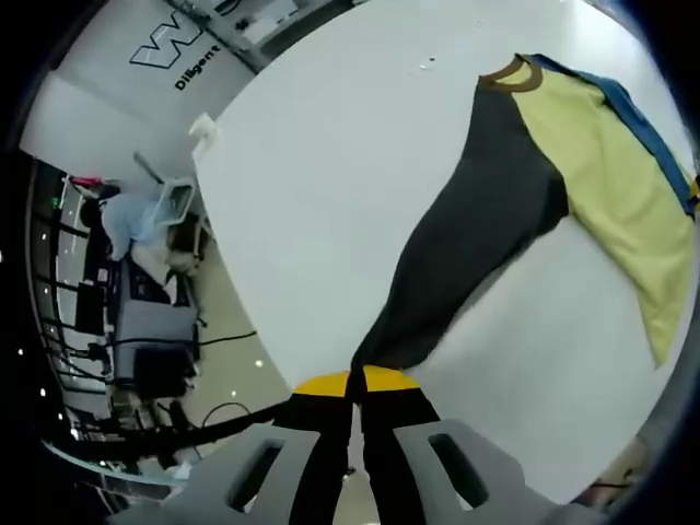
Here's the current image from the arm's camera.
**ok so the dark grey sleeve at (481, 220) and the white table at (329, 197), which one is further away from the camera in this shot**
It's the white table.

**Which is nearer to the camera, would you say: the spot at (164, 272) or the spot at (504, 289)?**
I'd say the spot at (504, 289).

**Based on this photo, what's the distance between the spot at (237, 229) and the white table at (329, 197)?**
About 0.17 m apart.

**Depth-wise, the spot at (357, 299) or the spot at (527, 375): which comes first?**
The spot at (527, 375), by the look of it.

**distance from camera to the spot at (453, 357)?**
0.18 m or so.

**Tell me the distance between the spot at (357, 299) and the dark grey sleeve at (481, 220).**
Straight line: 0.14 m.

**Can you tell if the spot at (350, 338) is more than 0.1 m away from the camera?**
Yes

